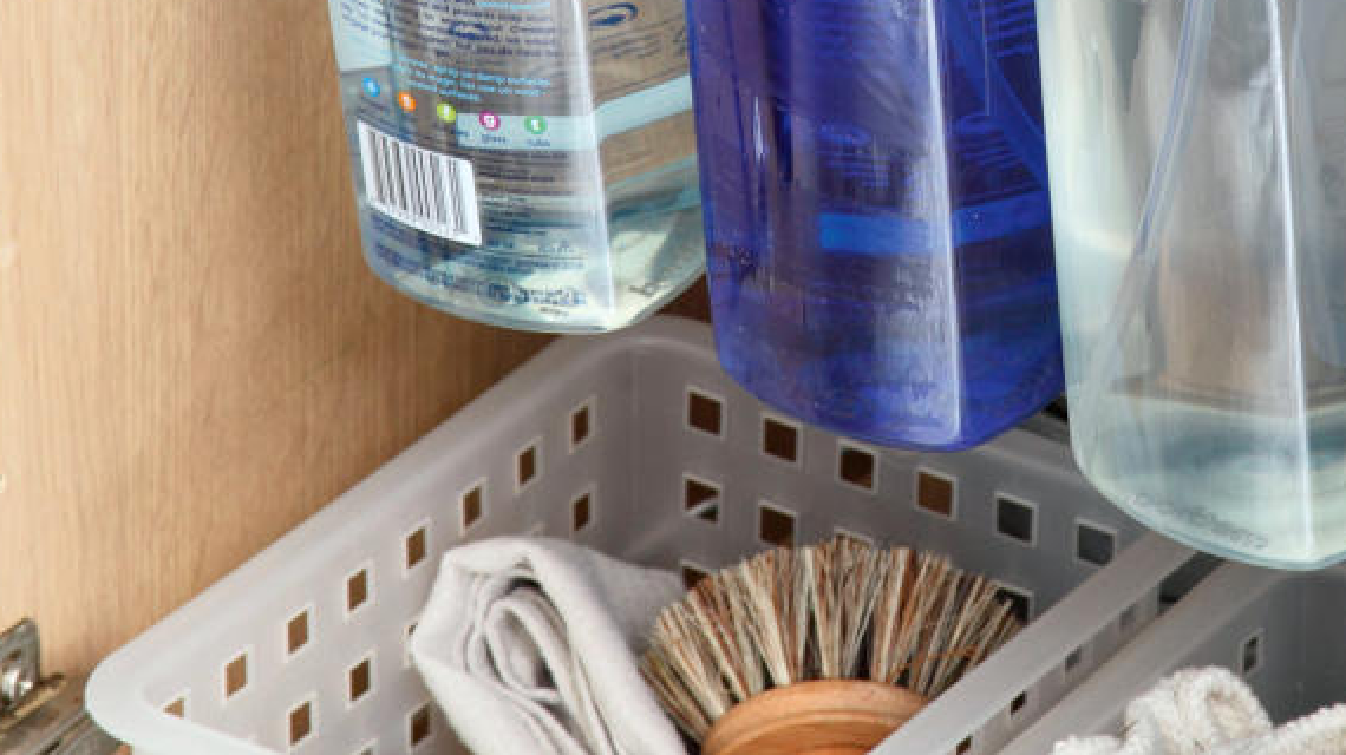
larger camera distance the white folded towel at pixel (x=567, y=704) or the spray bottle at pixel (x=1245, y=15) - the white folded towel
nearer the camera, point (x=608, y=27) or point (x=652, y=397) - point (x=608, y=27)
farther from camera (point (x=1299, y=416) vs the scrub brush) - the scrub brush
point (x=787, y=357) z distance from camera - 106.1 centimeters
